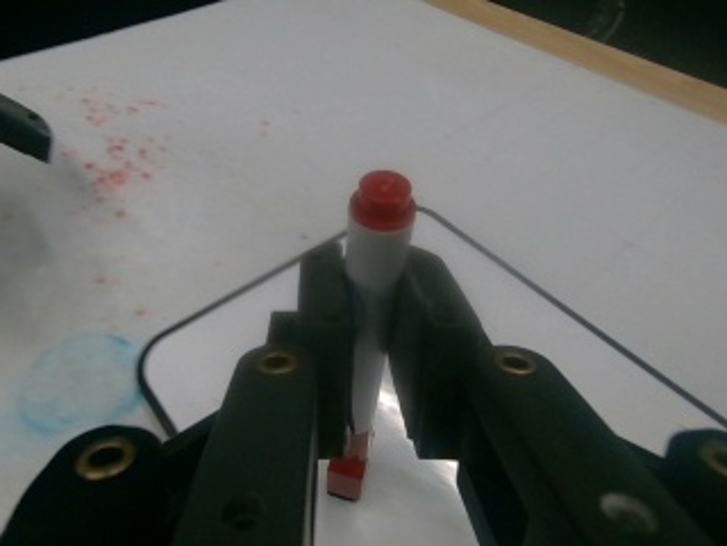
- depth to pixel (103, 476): 5.4 cm
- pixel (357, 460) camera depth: 14.4 cm
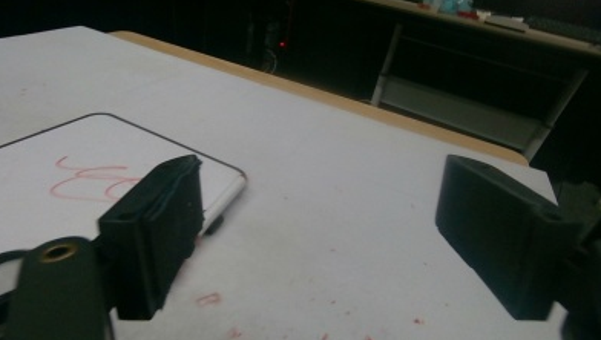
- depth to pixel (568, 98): 142.6 cm
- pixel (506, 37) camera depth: 111.3 cm
